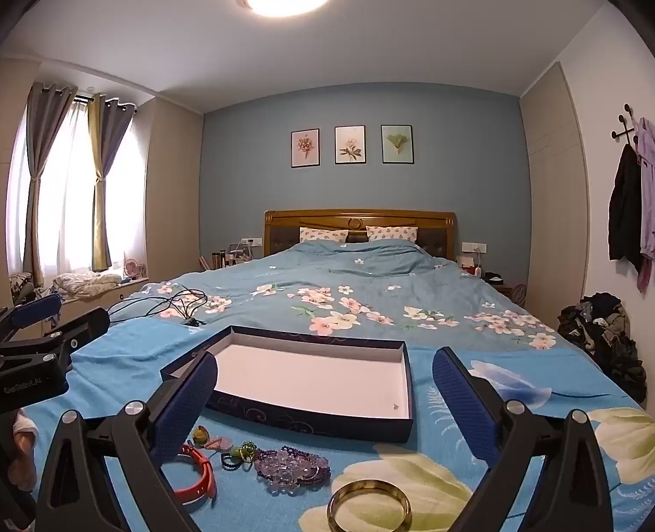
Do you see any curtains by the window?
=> Yes, there are curtains hanging at the window on the left.
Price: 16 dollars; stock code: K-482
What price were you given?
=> 16 dollars
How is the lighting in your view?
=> The room is brightly lit, with the window and ceiling light looking washed out.
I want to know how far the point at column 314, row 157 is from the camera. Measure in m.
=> 2.47 m
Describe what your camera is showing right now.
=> Black grippers reach over a bed with blue floral bedding, where a shallow open box lies near several bracelets, with framed botanical prints on the wall behind.
